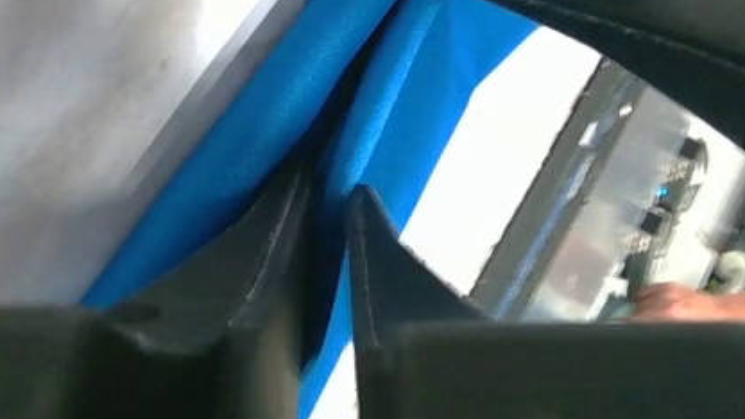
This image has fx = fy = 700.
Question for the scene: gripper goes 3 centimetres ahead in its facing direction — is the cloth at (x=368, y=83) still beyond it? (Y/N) N
